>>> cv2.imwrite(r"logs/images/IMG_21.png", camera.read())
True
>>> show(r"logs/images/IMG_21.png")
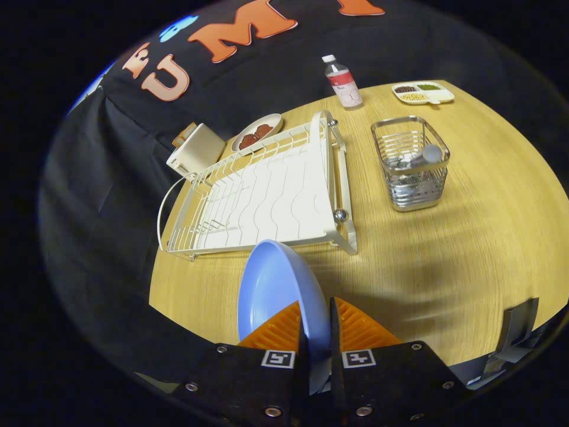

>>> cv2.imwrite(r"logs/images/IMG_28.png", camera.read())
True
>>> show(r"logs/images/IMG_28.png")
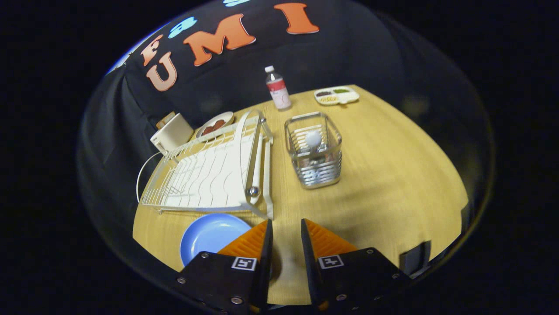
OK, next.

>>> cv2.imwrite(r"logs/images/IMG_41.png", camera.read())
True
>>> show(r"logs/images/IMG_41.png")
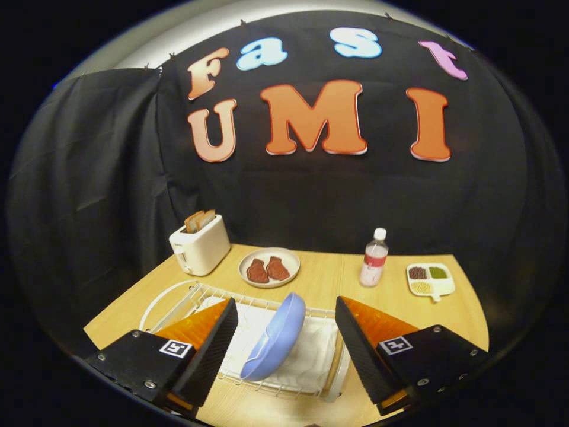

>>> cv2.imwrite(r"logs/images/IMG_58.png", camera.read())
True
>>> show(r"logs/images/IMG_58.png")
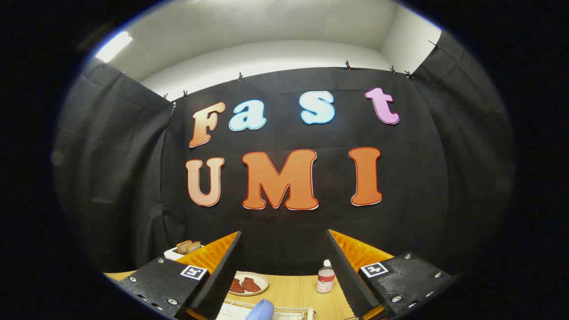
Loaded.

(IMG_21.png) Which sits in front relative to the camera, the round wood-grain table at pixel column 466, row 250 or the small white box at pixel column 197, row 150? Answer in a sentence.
The round wood-grain table is closest.

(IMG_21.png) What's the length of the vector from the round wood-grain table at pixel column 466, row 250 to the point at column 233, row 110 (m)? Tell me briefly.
0.873 m or so.

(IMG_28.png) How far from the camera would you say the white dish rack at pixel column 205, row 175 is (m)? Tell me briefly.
Maybe 0.334 m.

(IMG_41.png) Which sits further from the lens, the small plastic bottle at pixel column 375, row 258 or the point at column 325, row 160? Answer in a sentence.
The farther one is the point at column 325, row 160.

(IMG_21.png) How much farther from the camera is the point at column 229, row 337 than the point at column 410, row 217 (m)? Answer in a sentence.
I'd say 0.059 m.

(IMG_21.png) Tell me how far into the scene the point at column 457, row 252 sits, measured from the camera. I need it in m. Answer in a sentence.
I'd say 0.151 m.

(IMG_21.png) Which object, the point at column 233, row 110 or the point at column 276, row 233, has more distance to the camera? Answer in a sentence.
That's the point at column 233, row 110.

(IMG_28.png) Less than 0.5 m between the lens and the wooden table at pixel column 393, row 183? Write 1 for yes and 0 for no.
1

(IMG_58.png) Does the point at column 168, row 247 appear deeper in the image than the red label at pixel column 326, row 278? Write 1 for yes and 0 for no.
1

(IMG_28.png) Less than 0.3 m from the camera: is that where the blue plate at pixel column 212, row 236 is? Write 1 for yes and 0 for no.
1

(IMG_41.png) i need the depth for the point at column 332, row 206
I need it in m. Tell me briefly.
0.649 m or so.

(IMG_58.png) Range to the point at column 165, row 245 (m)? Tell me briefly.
About 0.624 m from the camera.

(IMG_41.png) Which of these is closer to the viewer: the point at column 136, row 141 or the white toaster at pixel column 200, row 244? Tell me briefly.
The white toaster at pixel column 200, row 244, it seems.

